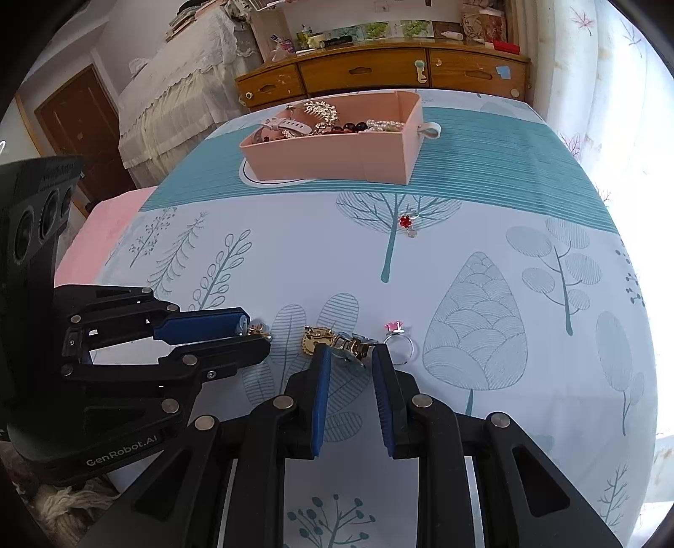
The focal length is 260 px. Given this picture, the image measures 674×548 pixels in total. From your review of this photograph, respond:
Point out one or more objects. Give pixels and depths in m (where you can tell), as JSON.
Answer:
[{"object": "gold clip", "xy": [353, 347], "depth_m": 0.128}, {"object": "flower brooch", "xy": [260, 330]}]

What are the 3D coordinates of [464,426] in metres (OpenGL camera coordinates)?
(0.036, -0.043, -0.069)

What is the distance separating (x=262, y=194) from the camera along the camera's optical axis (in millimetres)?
231

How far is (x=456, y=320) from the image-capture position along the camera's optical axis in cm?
13.1

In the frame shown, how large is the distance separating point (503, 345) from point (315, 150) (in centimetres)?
20.1

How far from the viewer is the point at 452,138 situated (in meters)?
0.234

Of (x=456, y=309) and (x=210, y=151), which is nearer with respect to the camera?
(x=456, y=309)

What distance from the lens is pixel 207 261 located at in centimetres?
19.6

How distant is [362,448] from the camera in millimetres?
106

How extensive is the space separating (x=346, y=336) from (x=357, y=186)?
0.130 metres

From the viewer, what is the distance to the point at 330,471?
0.335 feet

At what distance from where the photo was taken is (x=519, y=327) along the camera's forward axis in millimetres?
119

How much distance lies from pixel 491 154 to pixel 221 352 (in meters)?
0.278

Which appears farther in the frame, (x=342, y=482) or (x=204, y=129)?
(x=204, y=129)

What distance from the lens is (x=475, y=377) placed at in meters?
0.112

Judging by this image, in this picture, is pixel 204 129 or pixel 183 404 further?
pixel 204 129

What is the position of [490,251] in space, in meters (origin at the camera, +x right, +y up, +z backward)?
(0.090, 0.025, -0.149)

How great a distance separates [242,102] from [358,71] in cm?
60.7
